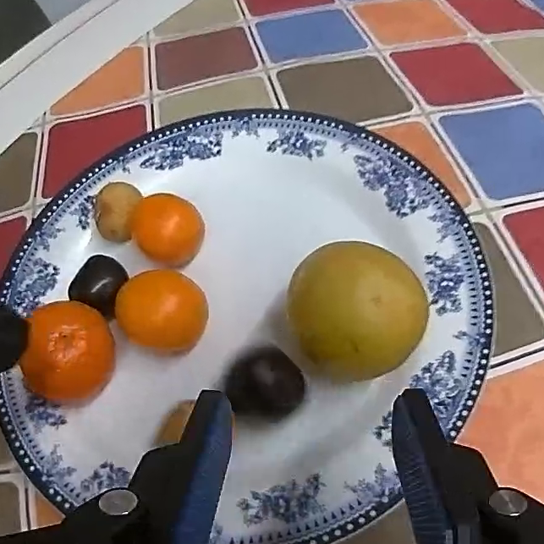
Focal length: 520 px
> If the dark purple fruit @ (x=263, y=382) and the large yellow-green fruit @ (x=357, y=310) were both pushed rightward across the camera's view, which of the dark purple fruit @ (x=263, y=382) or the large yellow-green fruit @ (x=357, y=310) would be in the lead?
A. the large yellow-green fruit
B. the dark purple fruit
A
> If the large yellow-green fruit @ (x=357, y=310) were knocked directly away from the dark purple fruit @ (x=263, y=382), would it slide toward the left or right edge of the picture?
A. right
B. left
A
